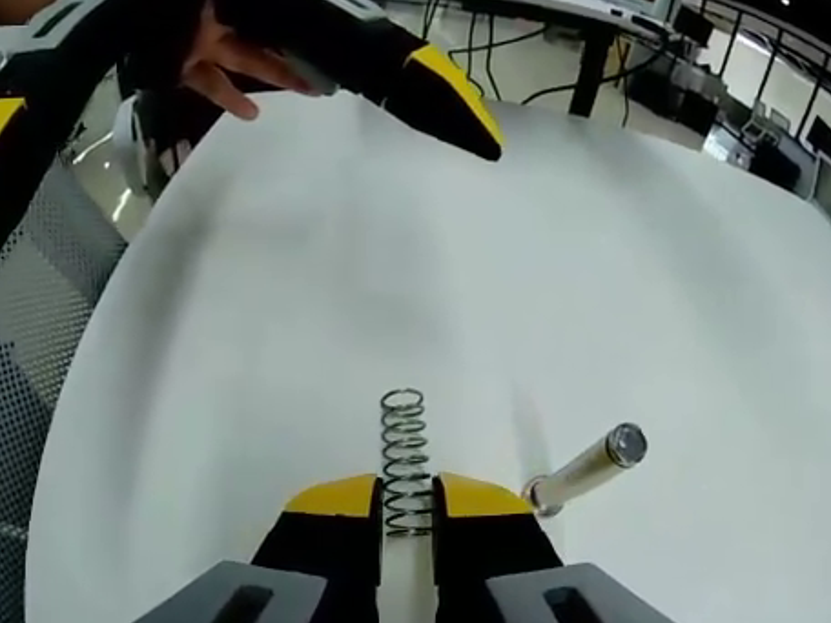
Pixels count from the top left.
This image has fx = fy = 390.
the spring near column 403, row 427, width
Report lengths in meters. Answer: 0.017 m
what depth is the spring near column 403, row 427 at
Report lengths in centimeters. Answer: 13.9 cm
